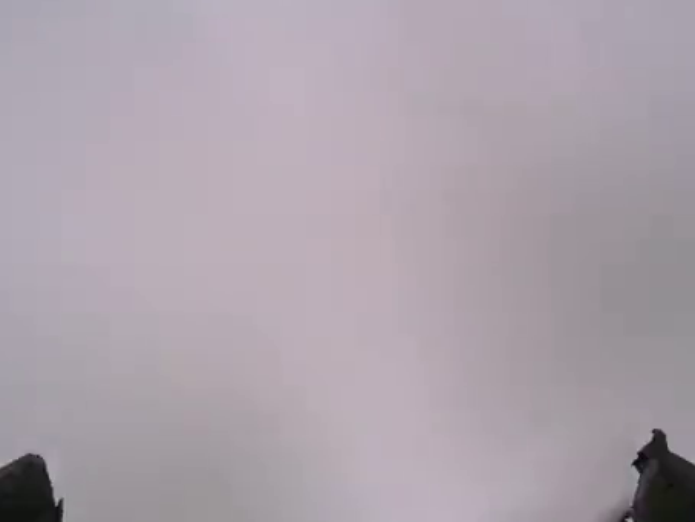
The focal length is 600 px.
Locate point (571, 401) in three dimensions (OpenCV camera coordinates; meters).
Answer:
(0.102, 0.064, 0.270)

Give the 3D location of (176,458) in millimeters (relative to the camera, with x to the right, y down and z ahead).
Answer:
(-69, 80, 238)

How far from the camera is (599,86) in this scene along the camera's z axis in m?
0.321

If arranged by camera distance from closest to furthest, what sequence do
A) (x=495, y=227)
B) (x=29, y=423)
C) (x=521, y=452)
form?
(x=29, y=423), (x=521, y=452), (x=495, y=227)

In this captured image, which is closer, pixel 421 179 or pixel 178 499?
pixel 178 499

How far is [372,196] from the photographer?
283 mm

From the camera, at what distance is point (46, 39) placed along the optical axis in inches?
11.12

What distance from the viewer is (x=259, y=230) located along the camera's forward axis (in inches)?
10.65

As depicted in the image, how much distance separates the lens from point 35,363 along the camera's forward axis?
9.46 inches

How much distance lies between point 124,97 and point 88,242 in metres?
0.073

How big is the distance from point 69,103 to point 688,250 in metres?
0.309

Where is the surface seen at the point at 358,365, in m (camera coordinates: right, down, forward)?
(0.005, 0.045, 0.260)

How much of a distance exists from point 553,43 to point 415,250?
14.6 centimetres

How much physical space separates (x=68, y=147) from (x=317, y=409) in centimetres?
16.2

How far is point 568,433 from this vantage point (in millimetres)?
266

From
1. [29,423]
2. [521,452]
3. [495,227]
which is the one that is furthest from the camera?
[495,227]

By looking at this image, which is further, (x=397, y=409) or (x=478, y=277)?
(x=478, y=277)

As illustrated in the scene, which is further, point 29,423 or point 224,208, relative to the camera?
point 224,208

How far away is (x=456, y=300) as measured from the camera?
275 mm

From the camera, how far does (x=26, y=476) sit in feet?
0.282

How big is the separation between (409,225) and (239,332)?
3.65 inches

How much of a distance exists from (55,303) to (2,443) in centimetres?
5.8

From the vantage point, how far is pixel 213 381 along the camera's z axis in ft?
0.816
